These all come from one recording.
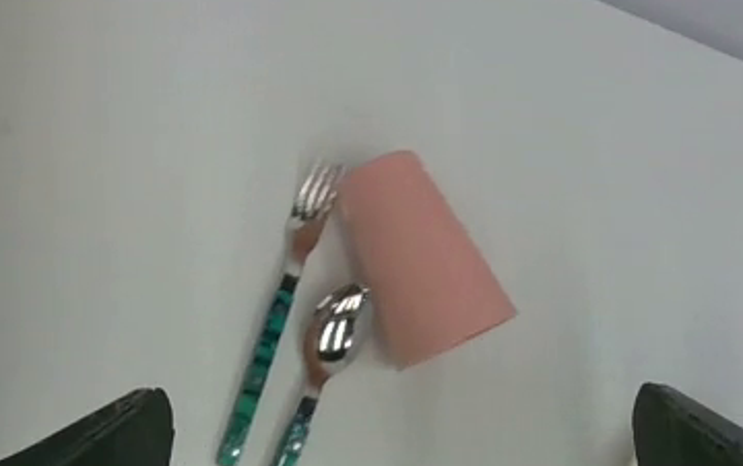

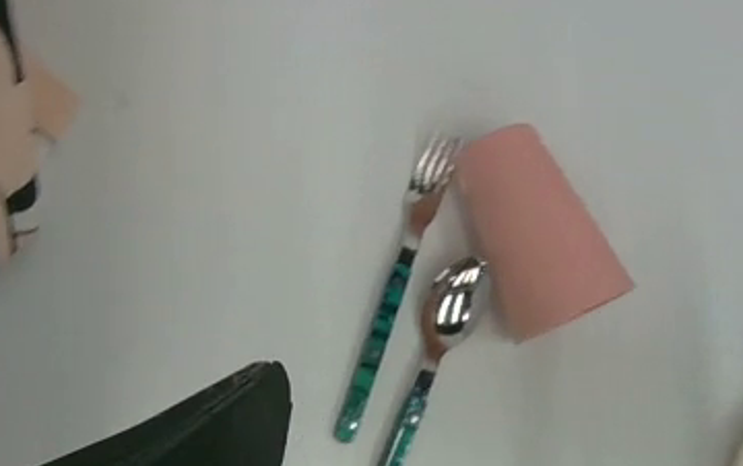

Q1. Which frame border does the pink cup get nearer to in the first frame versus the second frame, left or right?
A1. Left

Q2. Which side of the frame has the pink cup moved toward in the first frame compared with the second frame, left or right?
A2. Left

